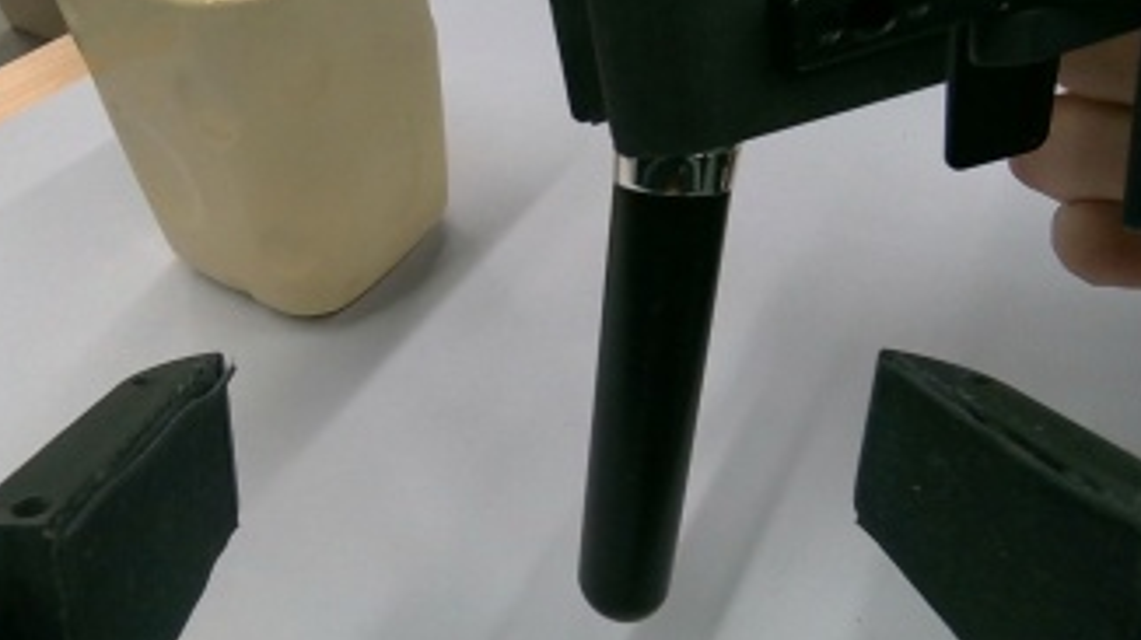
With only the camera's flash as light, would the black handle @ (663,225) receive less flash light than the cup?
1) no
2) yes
1)
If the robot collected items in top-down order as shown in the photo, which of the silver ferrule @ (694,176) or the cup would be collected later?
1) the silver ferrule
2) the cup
1)
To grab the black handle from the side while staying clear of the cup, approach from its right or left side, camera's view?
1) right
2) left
1)
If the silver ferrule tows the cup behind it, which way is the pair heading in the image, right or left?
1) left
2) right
2)
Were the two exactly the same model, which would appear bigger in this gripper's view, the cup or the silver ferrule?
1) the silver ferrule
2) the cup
1)
